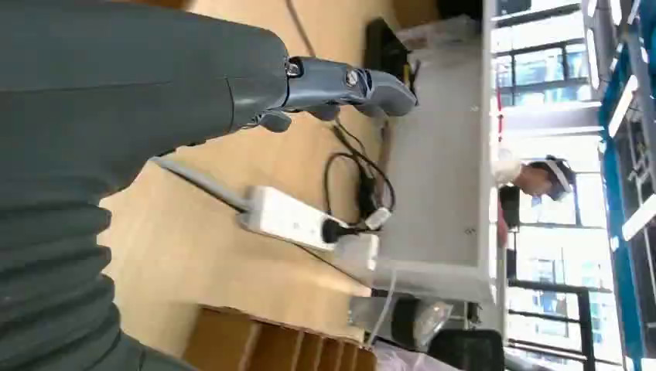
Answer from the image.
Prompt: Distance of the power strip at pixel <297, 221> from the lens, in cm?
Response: 37.7 cm.

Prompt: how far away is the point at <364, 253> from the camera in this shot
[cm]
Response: 45.7 cm.

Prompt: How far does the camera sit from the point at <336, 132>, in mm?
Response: 503 mm.

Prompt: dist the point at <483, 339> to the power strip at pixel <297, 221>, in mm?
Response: 631 mm.

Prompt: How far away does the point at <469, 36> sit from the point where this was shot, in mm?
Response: 735 mm.

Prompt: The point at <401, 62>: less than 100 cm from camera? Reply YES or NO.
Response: YES.

